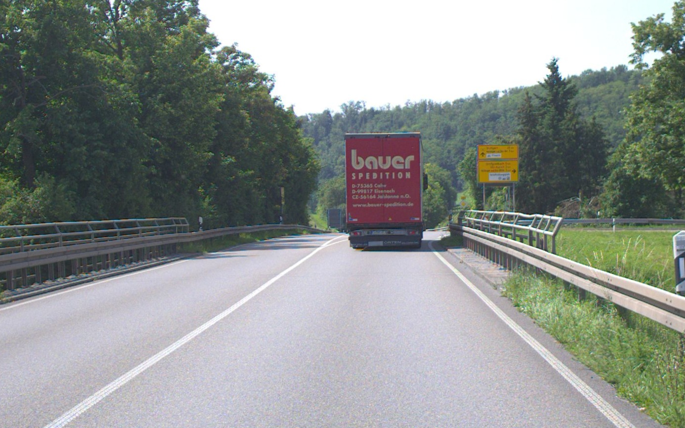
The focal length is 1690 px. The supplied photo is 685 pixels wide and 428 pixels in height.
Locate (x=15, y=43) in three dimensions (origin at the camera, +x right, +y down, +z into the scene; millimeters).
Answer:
(-10782, -5586, 55899)

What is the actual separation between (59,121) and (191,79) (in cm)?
1084

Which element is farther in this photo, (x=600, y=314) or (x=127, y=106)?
(x=127, y=106)

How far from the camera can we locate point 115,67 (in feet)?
195

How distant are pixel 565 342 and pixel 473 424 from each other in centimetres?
744

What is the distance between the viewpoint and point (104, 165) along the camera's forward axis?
190 ft

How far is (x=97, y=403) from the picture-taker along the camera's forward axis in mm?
13147

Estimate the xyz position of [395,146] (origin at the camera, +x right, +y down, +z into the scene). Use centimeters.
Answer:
(175, -222, 5624)

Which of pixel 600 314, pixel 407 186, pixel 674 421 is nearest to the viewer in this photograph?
pixel 674 421

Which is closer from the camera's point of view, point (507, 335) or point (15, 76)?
point (507, 335)

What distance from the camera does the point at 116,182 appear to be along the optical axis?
57303 mm

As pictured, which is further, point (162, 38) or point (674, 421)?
point (162, 38)

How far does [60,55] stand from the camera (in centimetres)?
5895

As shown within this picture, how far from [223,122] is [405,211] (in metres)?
14.0

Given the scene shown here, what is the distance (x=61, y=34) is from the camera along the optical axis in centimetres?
5869

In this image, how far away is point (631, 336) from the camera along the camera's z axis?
1684 centimetres

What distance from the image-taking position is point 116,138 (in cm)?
5829

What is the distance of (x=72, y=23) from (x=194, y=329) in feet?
127

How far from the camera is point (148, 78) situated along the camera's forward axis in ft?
204

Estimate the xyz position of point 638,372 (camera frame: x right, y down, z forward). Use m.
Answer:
(2.56, 1.36, 14.58)

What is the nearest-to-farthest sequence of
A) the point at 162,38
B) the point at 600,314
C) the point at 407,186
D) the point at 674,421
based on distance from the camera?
the point at 674,421, the point at 600,314, the point at 407,186, the point at 162,38

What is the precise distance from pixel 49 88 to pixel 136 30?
1020 centimetres

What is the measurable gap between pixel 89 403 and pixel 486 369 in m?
4.19
